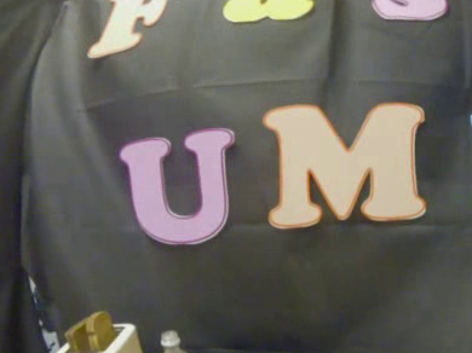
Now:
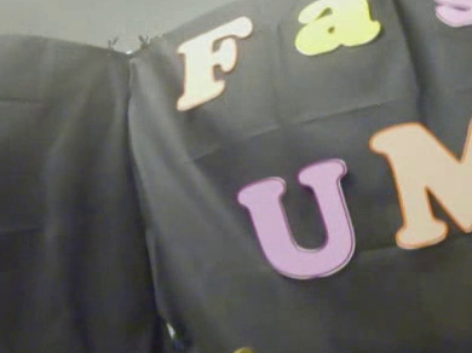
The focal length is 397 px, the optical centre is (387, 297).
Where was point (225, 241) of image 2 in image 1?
[99, 196]
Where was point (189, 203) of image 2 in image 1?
[75, 155]
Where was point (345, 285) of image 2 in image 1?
[210, 257]
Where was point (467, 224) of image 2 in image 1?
[342, 212]
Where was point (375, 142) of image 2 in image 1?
[269, 117]
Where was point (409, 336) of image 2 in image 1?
[265, 317]
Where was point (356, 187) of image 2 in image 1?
[239, 160]
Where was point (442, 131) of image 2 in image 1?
[338, 117]
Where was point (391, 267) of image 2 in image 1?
[260, 245]
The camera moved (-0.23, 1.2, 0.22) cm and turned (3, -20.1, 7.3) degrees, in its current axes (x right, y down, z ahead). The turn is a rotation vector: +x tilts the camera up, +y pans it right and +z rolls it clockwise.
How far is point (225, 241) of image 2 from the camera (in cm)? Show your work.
Same point in image 1: (99, 196)
Lens distortion: too large to triangulate
Depth ≈ 104.0 cm
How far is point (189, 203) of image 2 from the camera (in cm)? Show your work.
Same point in image 1: (75, 155)
Lens distortion: too large to triangulate
Depth ≈ 103.4 cm
